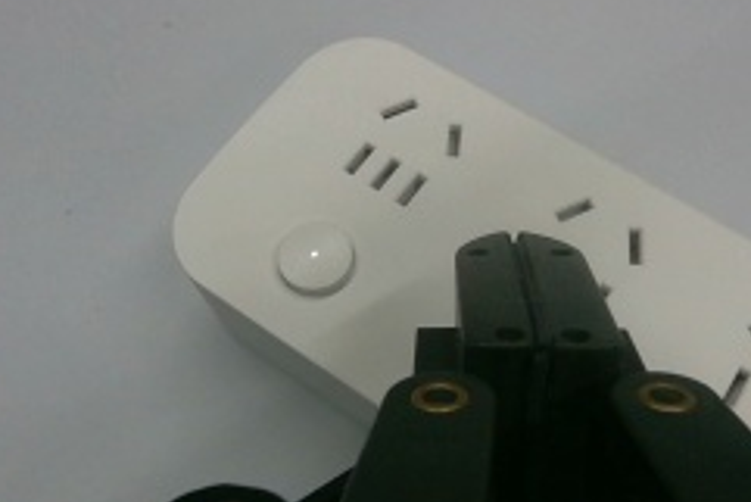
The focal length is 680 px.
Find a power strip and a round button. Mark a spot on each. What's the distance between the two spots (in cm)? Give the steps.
Power strip: at (381, 163), depth ≈ 13.5 cm
Round button: at (313, 254), depth ≈ 12.6 cm
Offset in the image plane ≈ 2.2 cm
Depth offset = 13.5 - 12.6 = 0.9 cm
Total distance = √(offset in the image plane² + depth offset²) = √(2.2² + 0.9²) = 2.4 cm
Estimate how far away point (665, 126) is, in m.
0.178
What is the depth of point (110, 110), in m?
0.176
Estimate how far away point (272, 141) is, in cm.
13.7
